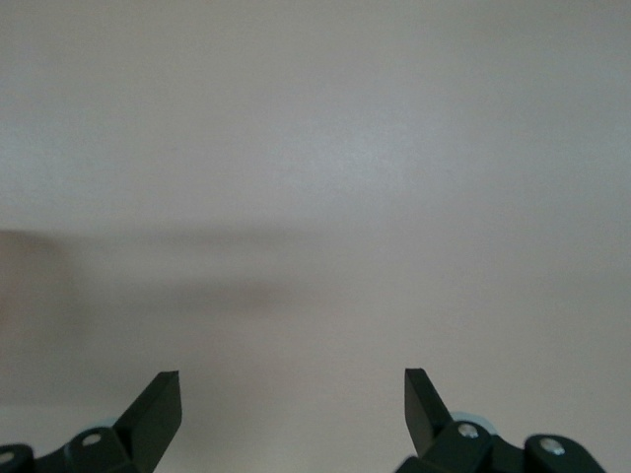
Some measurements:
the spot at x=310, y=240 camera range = 0.567 m
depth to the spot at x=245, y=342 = 0.583 m
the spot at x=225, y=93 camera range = 0.533 m
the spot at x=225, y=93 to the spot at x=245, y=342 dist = 0.367 m
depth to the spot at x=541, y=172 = 0.569 m
